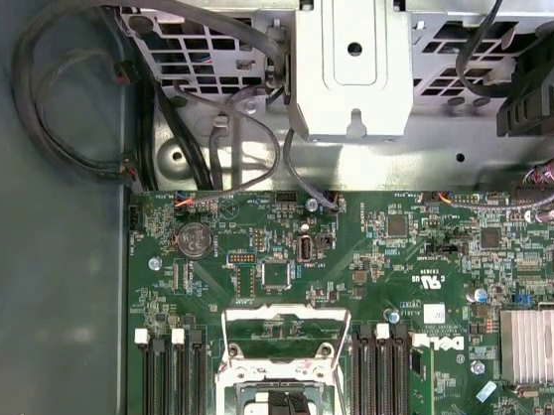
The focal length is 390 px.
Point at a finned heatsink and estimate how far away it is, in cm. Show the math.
Pixel: (544, 342)
Opposite edges: (541, 310), (541, 383)
Apparent size = 383 - 310 = 73 px
Physical size ≈ 4.3 cm
Distance = focal length * physical size / apparent size = 390 * 4.3 / 73 = 23.0 cm
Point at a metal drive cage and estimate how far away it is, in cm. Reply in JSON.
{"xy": [345, 68], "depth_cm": 15.9}
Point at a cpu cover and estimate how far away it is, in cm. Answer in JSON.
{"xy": [285, 373], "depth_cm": 22.7}
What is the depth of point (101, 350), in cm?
20.4
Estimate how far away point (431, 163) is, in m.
0.26
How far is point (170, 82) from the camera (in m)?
0.23
